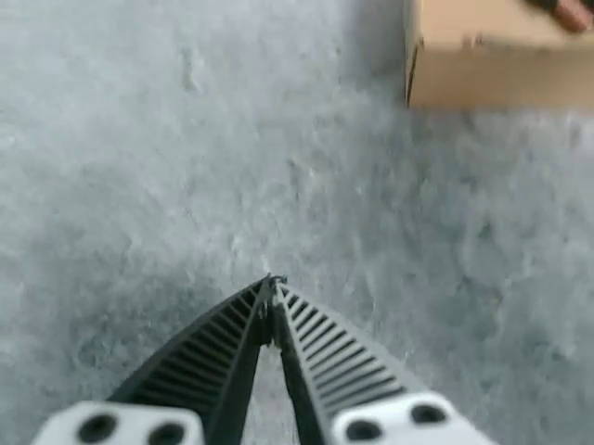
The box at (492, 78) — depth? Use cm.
20.3 centimeters
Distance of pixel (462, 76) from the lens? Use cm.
20.4 centimeters
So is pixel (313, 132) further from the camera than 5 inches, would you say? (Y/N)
Y
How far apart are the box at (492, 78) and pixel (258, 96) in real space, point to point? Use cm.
12.8 centimeters
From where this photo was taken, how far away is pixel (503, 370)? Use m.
0.173 meters
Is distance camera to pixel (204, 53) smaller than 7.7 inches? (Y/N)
N
